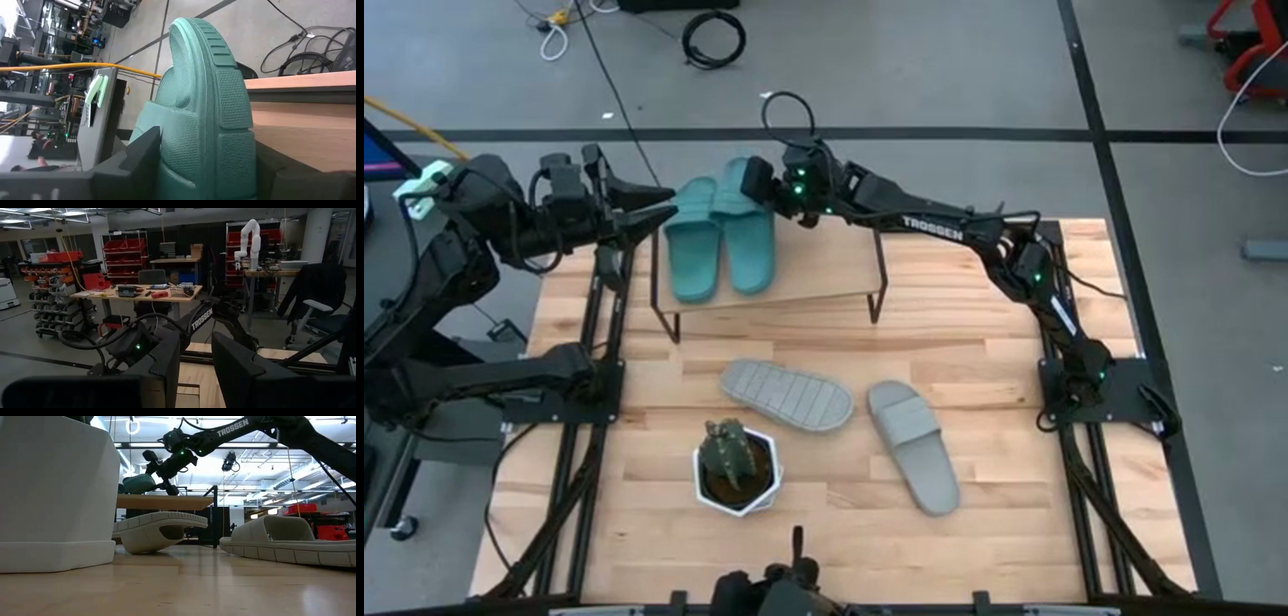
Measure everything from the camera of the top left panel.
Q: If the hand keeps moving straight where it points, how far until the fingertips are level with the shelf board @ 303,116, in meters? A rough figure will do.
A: 0.13m
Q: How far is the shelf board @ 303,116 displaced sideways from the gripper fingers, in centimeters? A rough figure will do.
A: right by 17cm
